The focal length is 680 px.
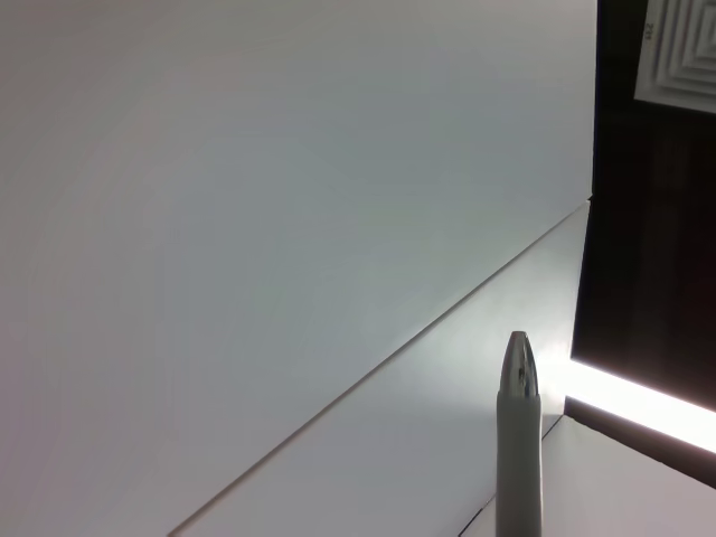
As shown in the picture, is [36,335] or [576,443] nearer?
[36,335]

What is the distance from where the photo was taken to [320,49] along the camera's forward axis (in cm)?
48.9

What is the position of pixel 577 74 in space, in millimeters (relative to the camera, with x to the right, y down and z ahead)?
(267, -232, 807)

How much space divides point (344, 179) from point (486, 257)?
0.280 m

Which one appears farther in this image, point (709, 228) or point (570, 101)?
point (709, 228)

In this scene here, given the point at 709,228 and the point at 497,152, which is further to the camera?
the point at 709,228

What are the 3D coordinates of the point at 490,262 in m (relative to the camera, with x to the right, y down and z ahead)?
(0.161, -0.011, 0.781)

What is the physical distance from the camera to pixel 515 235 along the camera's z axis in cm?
81.0

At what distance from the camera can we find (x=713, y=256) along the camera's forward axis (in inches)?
90.60

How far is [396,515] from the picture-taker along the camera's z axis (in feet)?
2.593

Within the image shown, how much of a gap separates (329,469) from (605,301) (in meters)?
2.134

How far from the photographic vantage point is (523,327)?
2.994 feet

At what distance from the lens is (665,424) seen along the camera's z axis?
1275 mm

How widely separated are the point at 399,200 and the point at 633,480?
678 millimetres

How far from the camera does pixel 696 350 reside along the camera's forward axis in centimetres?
230.1

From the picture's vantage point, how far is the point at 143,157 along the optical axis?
1.353ft

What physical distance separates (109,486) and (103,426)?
4.6cm
